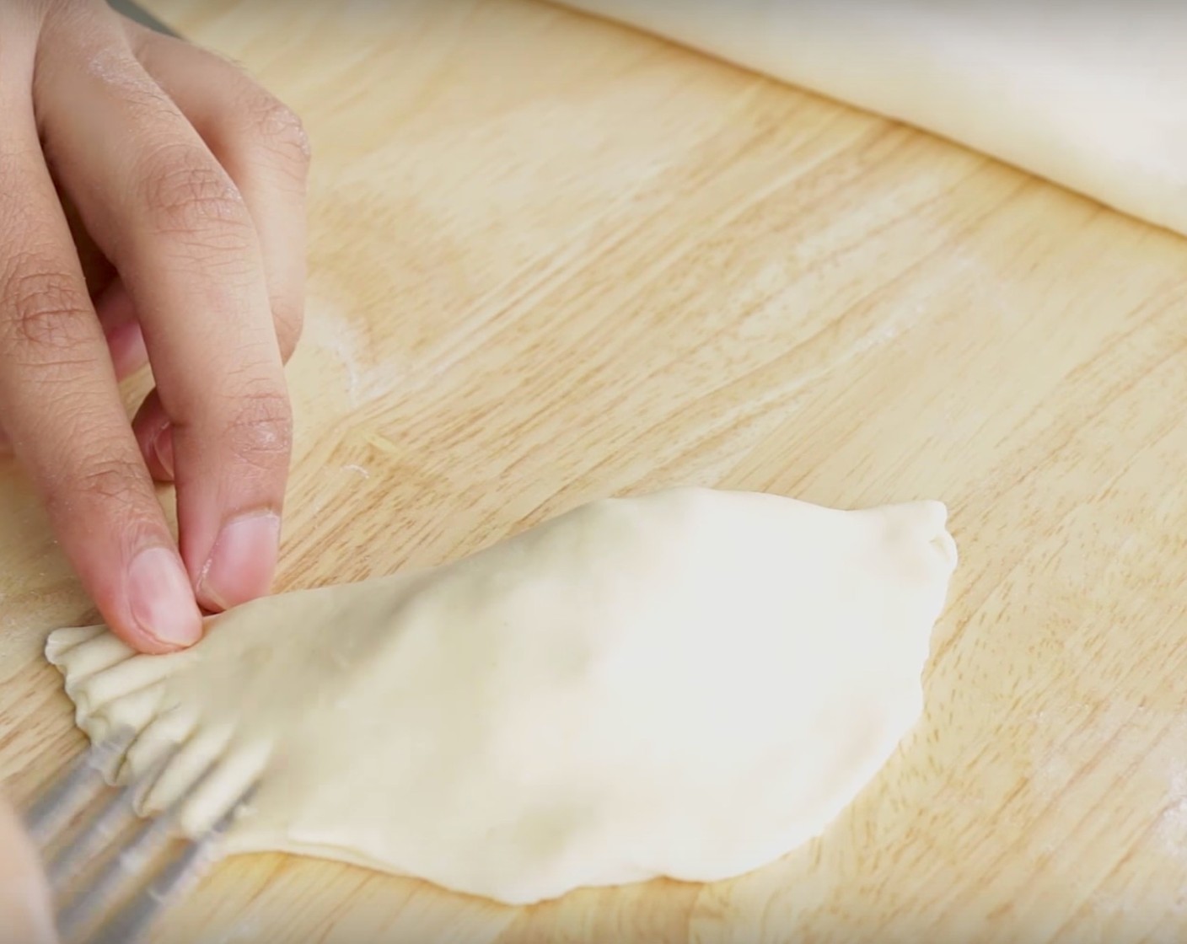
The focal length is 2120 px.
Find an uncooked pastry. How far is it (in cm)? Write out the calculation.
Location: (552, 694)
Edge pixels: (96, 737), (922, 645)
Size in the image = sqrt((922 - 96)^2 + (737 - 645)^2) = 831 px
Physical size ≈ 11.5 cm
Distance = focal length * physical size / size in the image = 2120 * 11.5 / 831 = 29.3 cm
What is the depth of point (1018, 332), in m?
0.37
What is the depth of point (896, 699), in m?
0.30
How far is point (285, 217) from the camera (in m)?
0.35
